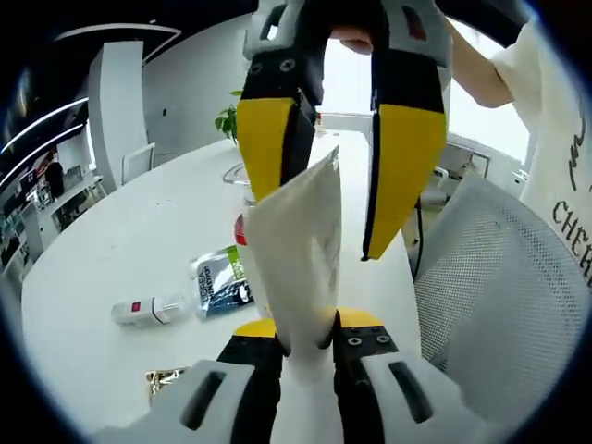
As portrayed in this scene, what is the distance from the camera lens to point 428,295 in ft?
0.66

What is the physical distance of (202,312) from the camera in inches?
7.89

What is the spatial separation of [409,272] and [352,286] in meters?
0.09

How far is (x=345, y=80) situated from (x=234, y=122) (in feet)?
5.67

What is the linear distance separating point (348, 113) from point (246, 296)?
7.634 ft

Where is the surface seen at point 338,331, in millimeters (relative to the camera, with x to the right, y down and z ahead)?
(18, 53, 83)

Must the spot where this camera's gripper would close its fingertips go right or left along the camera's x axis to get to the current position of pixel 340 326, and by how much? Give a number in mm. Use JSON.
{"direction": "right", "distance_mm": 22}

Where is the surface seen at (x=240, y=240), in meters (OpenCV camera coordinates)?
(-0.041, 0.013, 0.129)

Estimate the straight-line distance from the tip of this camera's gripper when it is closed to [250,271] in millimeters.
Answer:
43

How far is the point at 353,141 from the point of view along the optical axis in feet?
3.88

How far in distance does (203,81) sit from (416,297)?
10.068 ft

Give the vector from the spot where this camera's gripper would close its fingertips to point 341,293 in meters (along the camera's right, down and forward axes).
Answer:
(0.054, 0.040, 0.105)

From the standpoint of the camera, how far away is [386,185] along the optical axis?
0.05m

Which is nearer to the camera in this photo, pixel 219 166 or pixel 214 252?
pixel 214 252

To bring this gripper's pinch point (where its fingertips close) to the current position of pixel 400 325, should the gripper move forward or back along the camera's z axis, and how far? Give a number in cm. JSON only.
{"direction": "forward", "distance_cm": 5.7}

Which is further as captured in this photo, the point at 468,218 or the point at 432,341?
the point at 468,218

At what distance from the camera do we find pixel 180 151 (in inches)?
100.23

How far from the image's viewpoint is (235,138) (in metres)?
0.87

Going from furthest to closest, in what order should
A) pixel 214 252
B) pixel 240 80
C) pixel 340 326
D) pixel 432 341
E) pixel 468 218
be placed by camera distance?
pixel 240 80
pixel 214 252
pixel 468 218
pixel 432 341
pixel 340 326

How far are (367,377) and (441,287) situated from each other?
216 millimetres

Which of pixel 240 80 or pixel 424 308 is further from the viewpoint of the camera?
pixel 240 80

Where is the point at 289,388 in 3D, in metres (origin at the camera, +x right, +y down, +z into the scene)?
(-0.011, 0.155, 0.132)

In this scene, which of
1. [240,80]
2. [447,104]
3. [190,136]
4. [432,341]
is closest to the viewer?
[432,341]

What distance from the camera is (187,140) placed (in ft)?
8.00

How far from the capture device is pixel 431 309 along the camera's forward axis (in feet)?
0.61

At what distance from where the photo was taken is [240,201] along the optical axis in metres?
0.45

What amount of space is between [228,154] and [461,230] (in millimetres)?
1009
